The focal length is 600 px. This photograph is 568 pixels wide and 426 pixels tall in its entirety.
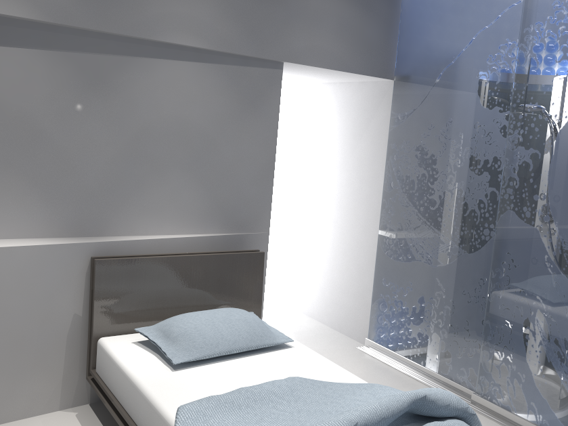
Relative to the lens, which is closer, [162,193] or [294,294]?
[162,193]

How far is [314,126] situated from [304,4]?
1483 millimetres

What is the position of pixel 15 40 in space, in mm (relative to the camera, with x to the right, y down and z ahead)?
(-1322, -851, 2940)

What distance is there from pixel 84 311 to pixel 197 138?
1164mm

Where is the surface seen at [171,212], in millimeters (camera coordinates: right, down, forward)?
(-662, -4, 3541)

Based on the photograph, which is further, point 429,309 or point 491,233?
point 429,309

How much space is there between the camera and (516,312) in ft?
11.3

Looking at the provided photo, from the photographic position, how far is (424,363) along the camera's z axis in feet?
13.4

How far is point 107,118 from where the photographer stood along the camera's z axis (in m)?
3.25

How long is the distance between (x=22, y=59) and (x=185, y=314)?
4.98 feet

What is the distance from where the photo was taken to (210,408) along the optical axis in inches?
90.7

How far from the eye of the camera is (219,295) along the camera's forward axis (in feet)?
11.6

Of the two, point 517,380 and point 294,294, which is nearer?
point 517,380

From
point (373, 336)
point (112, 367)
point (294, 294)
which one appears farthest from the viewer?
point (294, 294)

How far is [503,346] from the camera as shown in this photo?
352 centimetres

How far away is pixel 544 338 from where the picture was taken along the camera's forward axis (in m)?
3.30

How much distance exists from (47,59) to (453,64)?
8.00ft

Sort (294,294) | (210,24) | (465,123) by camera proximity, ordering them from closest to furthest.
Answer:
1. (210,24)
2. (465,123)
3. (294,294)

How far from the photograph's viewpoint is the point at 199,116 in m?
3.54

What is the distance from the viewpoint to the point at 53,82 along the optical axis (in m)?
3.07

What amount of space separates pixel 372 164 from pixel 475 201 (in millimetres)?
1016

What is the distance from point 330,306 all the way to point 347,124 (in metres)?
1.49

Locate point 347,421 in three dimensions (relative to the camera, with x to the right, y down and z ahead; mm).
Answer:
(223, 728, 2119)
